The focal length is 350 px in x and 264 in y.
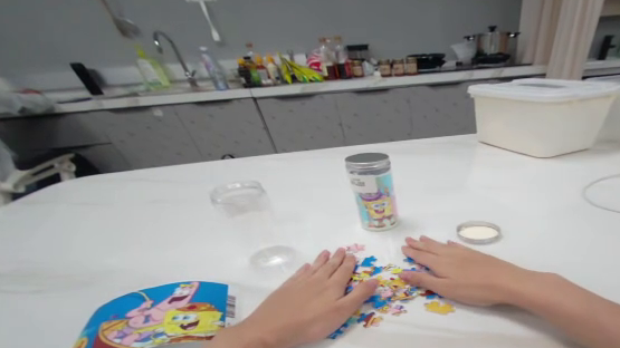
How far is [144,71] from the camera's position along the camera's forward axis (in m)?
2.630

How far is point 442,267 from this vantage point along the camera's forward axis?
300 millimetres

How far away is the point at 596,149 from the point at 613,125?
0.065 meters

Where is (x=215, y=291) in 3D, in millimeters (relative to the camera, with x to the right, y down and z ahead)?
(-95, 156, 365)

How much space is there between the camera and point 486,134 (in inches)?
30.87

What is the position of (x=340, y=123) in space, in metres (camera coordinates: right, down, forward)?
(0.194, -0.369, 2.183)

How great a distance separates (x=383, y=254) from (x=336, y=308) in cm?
13.2

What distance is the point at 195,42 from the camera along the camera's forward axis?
2579 millimetres

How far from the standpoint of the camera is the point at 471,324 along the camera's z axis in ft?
0.798

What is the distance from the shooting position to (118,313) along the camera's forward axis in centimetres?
34.2

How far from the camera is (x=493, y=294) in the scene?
9.51 inches

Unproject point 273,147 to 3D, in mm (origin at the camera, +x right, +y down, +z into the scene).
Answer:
(-185, -187, 2302)

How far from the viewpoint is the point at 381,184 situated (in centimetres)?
42.5

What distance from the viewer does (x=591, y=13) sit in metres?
1.630
